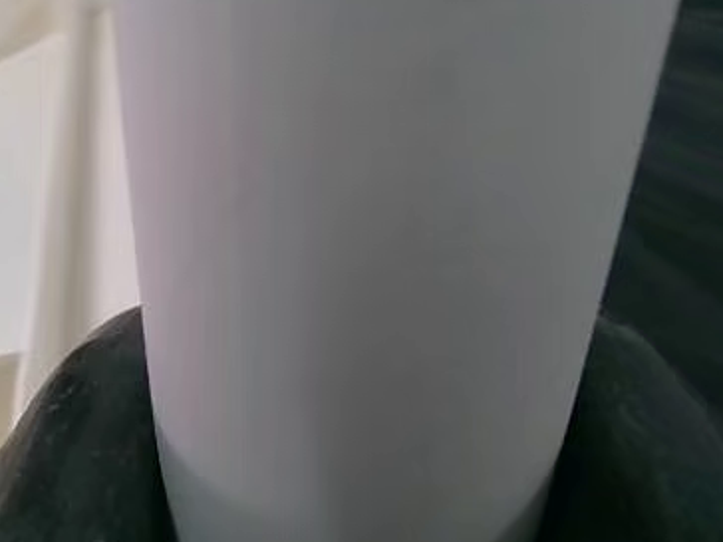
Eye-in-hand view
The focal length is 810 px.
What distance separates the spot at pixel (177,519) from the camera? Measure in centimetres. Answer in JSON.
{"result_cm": 7}
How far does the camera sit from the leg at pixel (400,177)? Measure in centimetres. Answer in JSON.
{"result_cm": 5}
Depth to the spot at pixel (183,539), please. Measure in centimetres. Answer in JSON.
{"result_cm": 7}
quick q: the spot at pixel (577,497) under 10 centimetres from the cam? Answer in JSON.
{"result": true}
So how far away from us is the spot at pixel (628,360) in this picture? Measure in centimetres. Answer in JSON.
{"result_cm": 7}
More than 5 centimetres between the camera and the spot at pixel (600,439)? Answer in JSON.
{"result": true}
